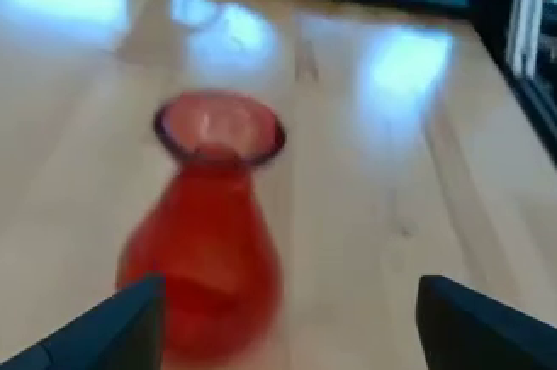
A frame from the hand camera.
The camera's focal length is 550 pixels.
**Question:** Where does the red vase located at (197,243) sit, left or right, with respect to the gripper?
**Answer:** Left.

**Question:** How far past the fingertips, in the pointing direction, is the red vase located at (197,243)?
**Answer:** 78 millimetres.

